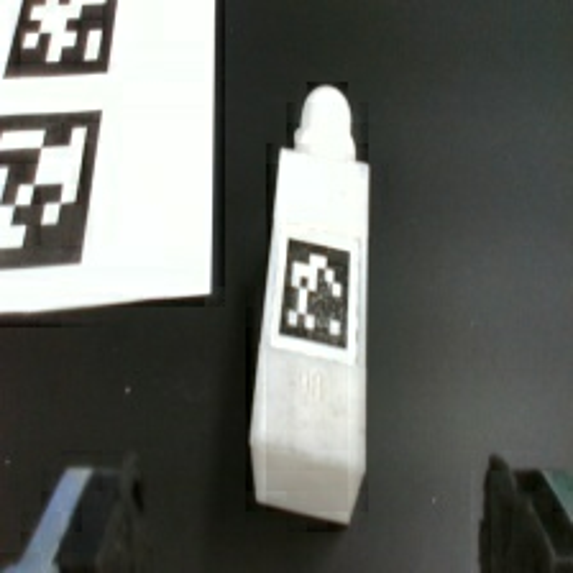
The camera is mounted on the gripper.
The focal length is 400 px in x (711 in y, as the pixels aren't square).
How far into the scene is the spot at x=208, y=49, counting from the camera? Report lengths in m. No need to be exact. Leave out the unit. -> 0.20
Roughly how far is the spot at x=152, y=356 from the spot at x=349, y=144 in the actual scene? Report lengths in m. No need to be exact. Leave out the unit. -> 0.08
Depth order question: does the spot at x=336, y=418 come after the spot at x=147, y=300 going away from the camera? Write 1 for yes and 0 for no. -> 0
